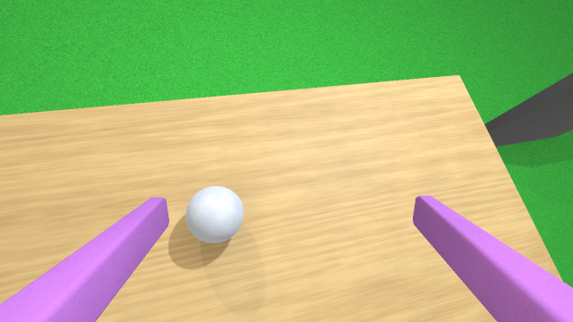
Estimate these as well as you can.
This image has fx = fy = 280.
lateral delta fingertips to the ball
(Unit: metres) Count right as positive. -0.077
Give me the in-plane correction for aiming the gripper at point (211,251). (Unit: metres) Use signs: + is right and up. -0.094, -0.155
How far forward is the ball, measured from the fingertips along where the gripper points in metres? 0.159
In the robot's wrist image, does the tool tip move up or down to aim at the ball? down
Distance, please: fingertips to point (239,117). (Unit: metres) 0.319
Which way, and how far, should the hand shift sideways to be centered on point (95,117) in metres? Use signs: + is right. -0.263
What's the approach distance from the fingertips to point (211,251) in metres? 0.187
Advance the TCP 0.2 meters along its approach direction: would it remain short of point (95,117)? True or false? true
